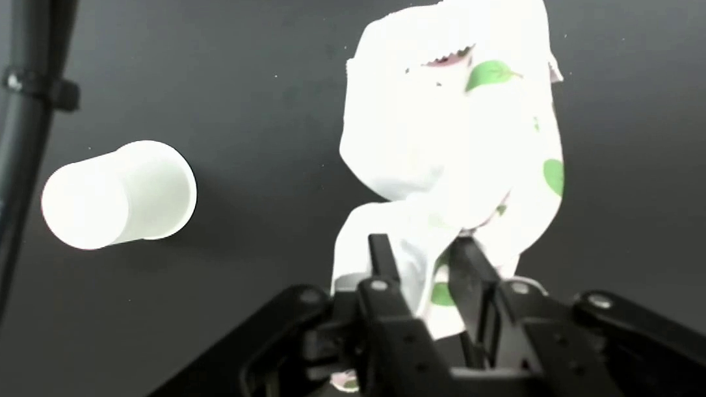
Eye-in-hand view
The point at (522, 80) sits 16.0 cm from the camera.
The z-distance from the camera to the point at (595, 265) is 44.6 cm.
The picture puts the point at (411, 273) at a depth of 16.2 cm.
In this image, the depth of the point at (409, 222) is roughly 17.0 cm.
The point at (701, 240) is at a depth of 44.5 cm.
From the lens, the point at (300, 139) is about 43.0 cm away.
